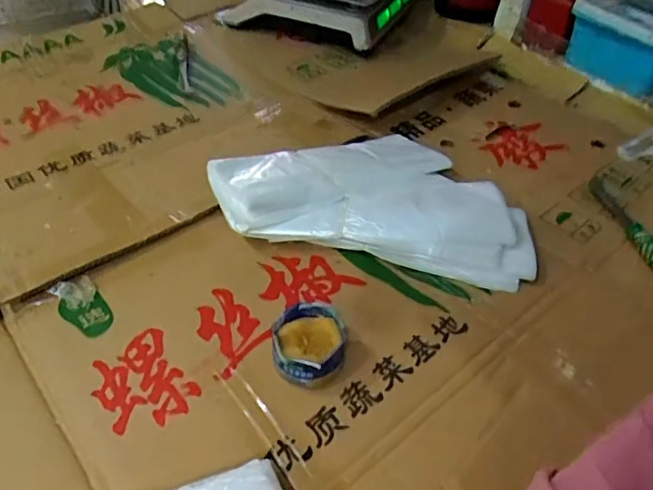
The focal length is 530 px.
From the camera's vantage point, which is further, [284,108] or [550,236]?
[284,108]

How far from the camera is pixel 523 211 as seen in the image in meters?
0.71

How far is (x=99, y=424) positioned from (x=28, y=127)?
53.6 cm

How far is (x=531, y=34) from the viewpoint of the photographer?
40.16 inches

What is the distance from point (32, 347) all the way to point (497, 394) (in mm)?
462

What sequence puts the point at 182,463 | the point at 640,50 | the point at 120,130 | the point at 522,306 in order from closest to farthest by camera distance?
the point at 182,463 → the point at 522,306 → the point at 120,130 → the point at 640,50

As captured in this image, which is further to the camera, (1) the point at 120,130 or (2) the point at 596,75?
(2) the point at 596,75

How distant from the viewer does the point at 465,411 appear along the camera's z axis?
49.9 cm

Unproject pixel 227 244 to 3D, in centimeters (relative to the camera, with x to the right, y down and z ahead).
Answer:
(-11.9, 0.0, 62.9)

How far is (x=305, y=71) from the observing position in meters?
0.94

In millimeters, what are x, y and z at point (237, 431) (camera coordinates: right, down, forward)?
(-80, 166, 468)

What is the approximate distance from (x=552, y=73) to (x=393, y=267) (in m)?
0.59

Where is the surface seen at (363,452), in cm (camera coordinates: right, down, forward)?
(3.2, 17.9, 46.0)

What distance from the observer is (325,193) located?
0.65 m

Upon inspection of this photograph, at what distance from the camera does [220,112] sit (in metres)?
0.85

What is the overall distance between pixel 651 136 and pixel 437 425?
0.61 m

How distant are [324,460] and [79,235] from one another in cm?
39.2

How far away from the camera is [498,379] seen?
525mm

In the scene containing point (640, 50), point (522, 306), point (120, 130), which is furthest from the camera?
point (640, 50)

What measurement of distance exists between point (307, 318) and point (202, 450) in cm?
15.1

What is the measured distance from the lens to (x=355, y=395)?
500 millimetres

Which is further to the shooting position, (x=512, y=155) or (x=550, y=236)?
(x=512, y=155)

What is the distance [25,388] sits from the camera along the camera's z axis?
1.609 ft
